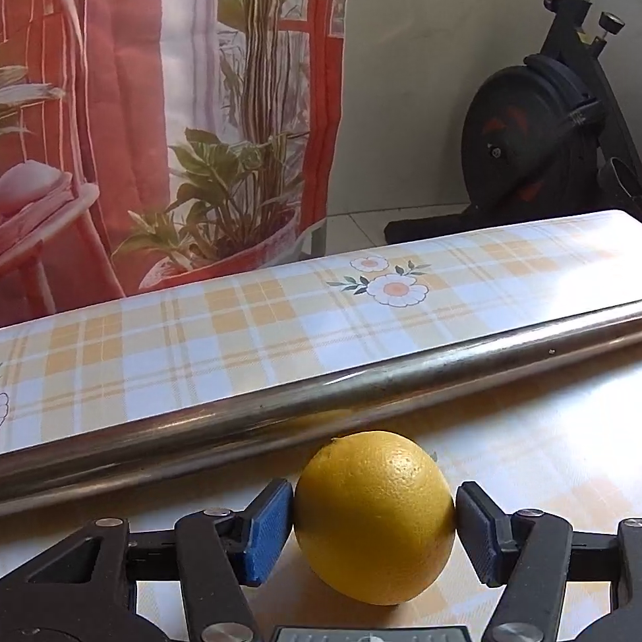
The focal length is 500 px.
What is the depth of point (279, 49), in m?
0.61
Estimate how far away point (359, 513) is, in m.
0.13
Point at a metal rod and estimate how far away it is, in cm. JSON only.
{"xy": [200, 437], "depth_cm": 18.9}
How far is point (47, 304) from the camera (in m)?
0.49
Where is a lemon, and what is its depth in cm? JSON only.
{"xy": [372, 499], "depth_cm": 13.2}
